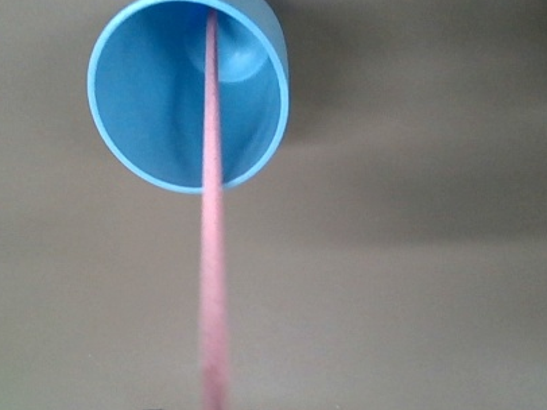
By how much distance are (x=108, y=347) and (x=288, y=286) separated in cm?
16.9

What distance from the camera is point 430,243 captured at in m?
0.348

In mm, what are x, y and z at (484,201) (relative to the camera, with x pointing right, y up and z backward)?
(129, 1, -329)

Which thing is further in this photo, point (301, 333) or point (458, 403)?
point (458, 403)

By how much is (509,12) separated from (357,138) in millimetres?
97

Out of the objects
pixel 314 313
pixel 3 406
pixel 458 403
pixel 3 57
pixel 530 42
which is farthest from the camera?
pixel 3 406

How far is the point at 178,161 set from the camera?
24.1 cm

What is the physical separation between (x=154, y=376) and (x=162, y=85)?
0.278 m

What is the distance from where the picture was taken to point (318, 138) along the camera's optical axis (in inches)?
12.42

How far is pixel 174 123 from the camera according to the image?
260 millimetres

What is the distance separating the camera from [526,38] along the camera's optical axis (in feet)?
0.918

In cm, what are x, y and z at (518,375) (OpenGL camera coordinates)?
(19.0, -13.3, -40.3)

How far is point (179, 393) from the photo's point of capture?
44.6 centimetres

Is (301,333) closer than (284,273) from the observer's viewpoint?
No

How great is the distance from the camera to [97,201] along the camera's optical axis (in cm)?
35.1

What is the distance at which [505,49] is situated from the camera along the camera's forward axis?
0.283m

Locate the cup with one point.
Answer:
(189, 85)

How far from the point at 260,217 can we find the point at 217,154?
0.462 feet
